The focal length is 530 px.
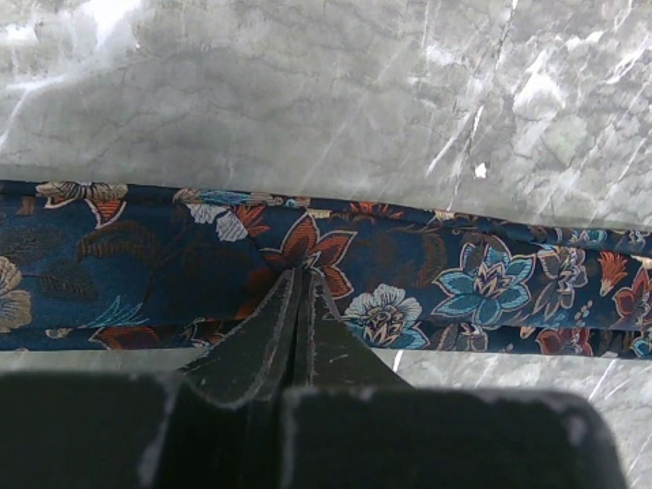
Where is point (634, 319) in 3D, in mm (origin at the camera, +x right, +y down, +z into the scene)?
(129, 31, 223)

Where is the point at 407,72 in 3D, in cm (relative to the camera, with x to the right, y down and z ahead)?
(2.4, -5.0, 15.4)

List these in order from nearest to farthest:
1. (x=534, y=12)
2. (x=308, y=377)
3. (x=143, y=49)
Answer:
(x=308, y=377) → (x=143, y=49) → (x=534, y=12)

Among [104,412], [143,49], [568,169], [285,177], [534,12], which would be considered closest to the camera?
[104,412]

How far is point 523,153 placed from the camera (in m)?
0.187

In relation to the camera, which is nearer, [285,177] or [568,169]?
[285,177]

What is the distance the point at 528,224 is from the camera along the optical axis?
0.652 feet

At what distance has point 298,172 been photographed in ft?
0.485

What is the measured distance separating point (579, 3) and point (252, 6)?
118 mm

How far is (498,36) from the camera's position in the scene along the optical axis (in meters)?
0.166

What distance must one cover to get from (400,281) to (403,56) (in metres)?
0.067

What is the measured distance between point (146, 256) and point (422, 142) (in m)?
0.088

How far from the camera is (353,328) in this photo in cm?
16.4

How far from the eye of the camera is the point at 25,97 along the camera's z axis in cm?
11.2

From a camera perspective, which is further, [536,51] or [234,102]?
[536,51]

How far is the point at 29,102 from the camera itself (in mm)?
113

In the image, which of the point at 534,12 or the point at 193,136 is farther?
the point at 534,12

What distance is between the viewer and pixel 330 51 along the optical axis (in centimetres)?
14.1

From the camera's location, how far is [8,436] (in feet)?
0.106

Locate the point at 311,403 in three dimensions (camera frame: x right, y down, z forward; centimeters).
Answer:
(-0.1, 1.0, 3.4)

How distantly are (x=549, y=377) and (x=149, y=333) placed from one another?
0.575 ft

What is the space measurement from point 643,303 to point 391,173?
0.448ft

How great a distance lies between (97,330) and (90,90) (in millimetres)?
59
